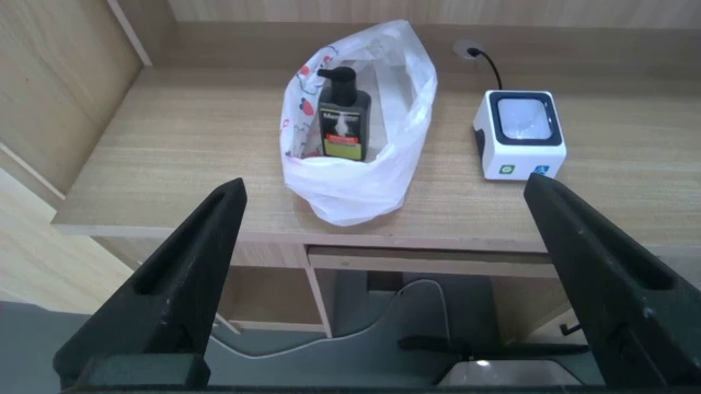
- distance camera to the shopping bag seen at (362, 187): 40 cm.
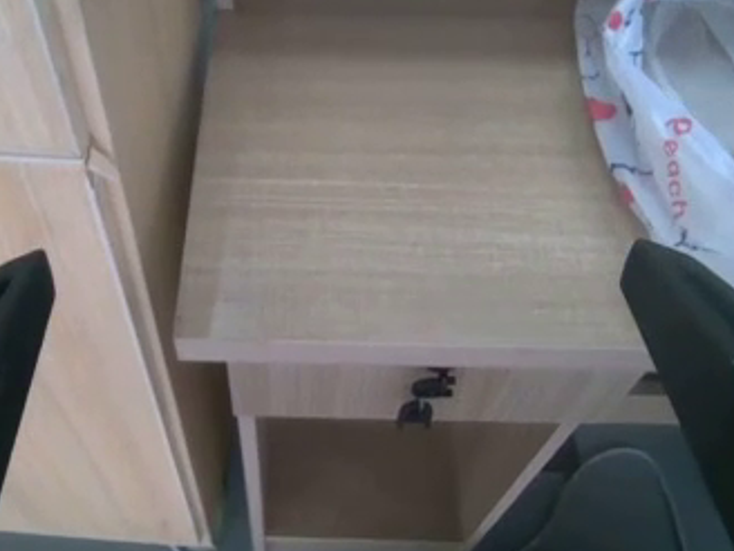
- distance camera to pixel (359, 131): 56 cm.
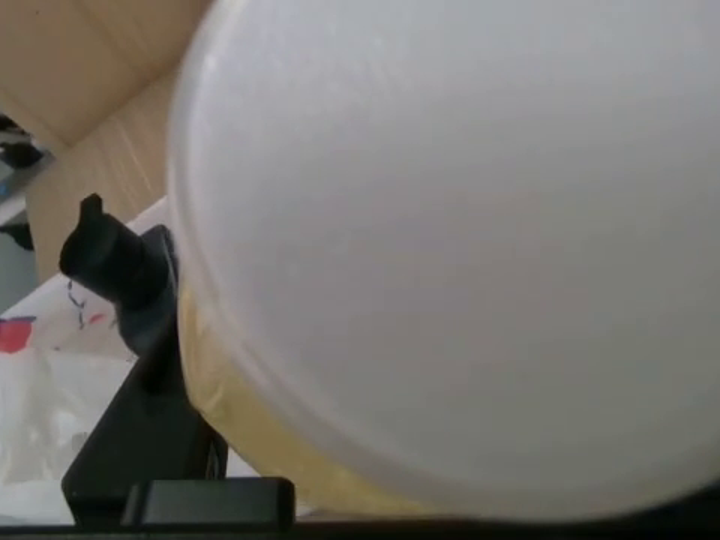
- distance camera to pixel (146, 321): 21 cm.
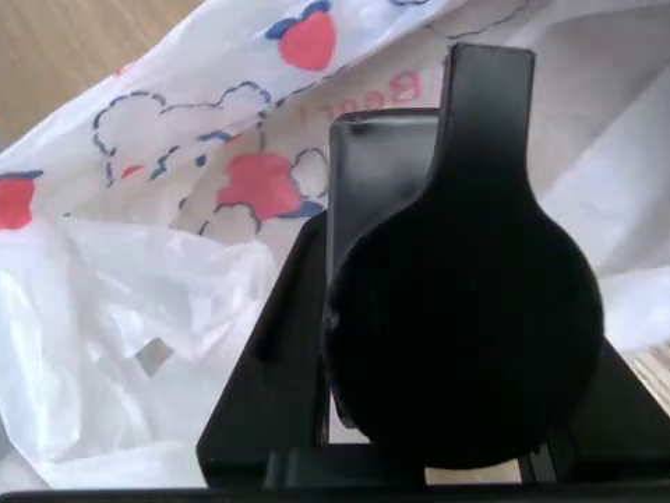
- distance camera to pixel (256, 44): 18 cm.
